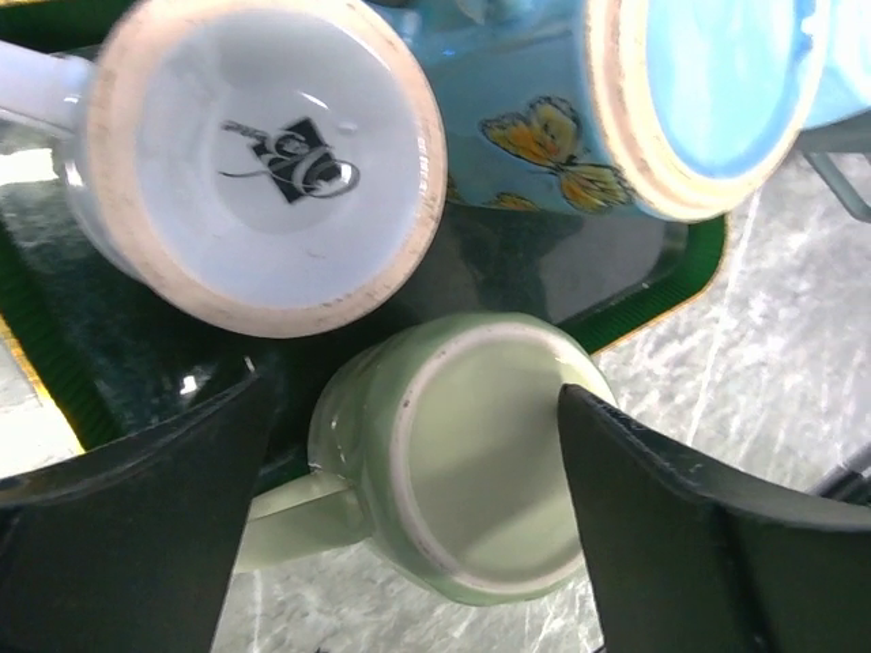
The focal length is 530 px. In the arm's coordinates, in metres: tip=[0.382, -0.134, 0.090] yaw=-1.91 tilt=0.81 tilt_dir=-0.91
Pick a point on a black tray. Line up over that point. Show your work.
Black tray: at (653, 279)
Where the gripper would land: (412, 393)
Offset right in the image ≈ 0.193 m
Offset up in the image ≈ 0.013 m
Image right, in the arm's axes = (cos(yaw), sin(yaw)) = (cos(-1.91), sin(-1.91)) = (-0.333, -0.943)
Image up, in the arm's axes = (-sin(yaw), cos(yaw)) = (0.943, -0.333)
Move = offset right × image right + offset up × image up = 0.193 × (-0.333, -0.943) + 0.013 × (0.943, -0.333) = (-0.052, -0.186) m
New position = tip + move = (0.382, -0.134) + (-0.052, -0.186) = (0.330, -0.320) m
Distance to move = √((-0.052)² + (-0.186)²) = 0.193 m
Lined up to begin with (within 0.02 m)? 0.193 ≥ 0.02, so no
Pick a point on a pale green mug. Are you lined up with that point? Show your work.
Pale green mug: at (477, 463)
Where the gripper would land: (412, 393)
Offset right in the image ≈ 0.008 m
Offset up in the image ≈ -0.014 m
Image right, in the arm's axes = (cos(yaw), sin(yaw)) = (cos(-1.91), sin(-1.91)) = (-0.333, -0.943)
Image up, in the arm's axes = (-sin(yaw), cos(yaw)) = (0.943, -0.333)
Move = offset right × image right + offset up × image up = 0.008 × (-0.333, -0.943) + (-0.014) × (0.943, -0.333) = (-0.016, -0.003) m
New position = tip + move = (0.382, -0.134) + (-0.016, -0.003) = (0.366, -0.137) m
Distance to move = √((-0.016)² + (-0.003)²) = 0.016 m
Lined up (within 0.02 m)? 0.016 < 0.02, so yes
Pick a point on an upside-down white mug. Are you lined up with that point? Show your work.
Upside-down white mug: at (266, 163)
Where the gripper would land: (412, 393)
Offset right in the image ≈ -0.040 m
Offset up in the image ≈ 0.058 m
Image right, in the arm's axes = (cos(yaw), sin(yaw)) = (cos(-1.91), sin(-1.91)) = (-0.333, -0.943)
Image up, in the arm's axes = (-sin(yaw), cos(yaw)) = (0.943, -0.333)
Move = offset right × image right + offset up × image up = -0.040 × (-0.333, -0.943) + 0.058 × (0.943, -0.333) = (0.068, 0.018) m
New position = tip + move = (0.382, -0.134) + (0.068, 0.018) = (0.450, -0.116) m
Distance to move = √(0.068² + 0.018²) = 0.070 m
Lined up (within 0.02 m)? 0.070 ≥ 0.02, so no
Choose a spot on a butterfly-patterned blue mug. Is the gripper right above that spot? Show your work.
Butterfly-patterned blue mug: at (681, 97)
Where the gripper would land: (412, 393)
Offset right in the image ≈ 0.045 m
Offset up in the image ≈ 0.075 m
Image right, in the arm's axes = (cos(yaw), sin(yaw)) = (cos(-1.91), sin(-1.91)) = (-0.333, -0.943)
Image up, in the arm's axes = (-sin(yaw), cos(yaw)) = (0.943, -0.333)
Move = offset right × image right + offset up × image up = 0.045 × (-0.333, -0.943) + 0.075 × (0.943, -0.333) = (0.056, -0.067) m
New position = tip + move = (0.382, -0.134) + (0.056, -0.067) = (0.438, -0.201) m
Distance to move = √(0.056² + (-0.067)²) = 0.087 m
Lined up (within 0.02 m)? 0.087 ≥ 0.02, so no
